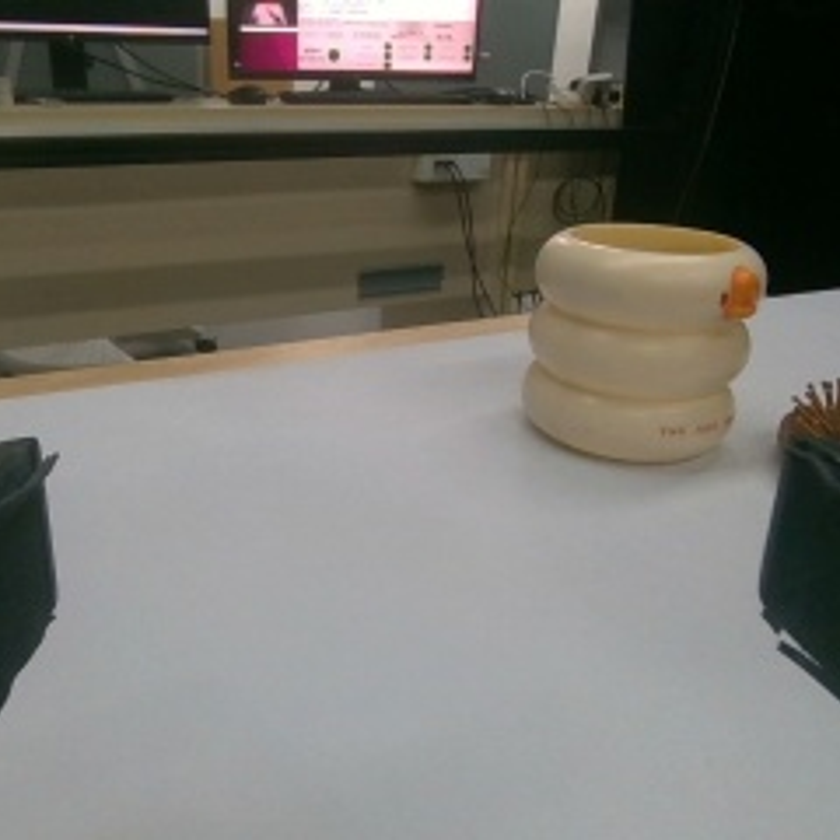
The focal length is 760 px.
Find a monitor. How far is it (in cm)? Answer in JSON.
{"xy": [341, 43], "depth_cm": 175.8}
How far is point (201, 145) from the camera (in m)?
1.12
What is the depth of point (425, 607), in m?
0.26
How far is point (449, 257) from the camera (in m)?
1.73
